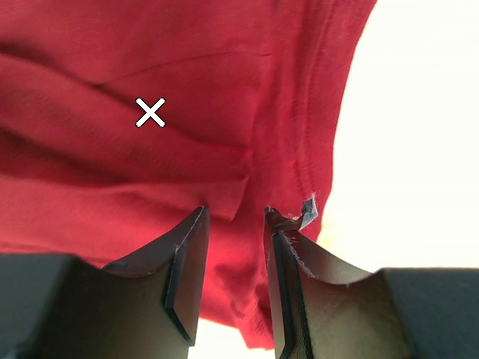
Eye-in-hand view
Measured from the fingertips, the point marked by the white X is 7.0 centimetres away.
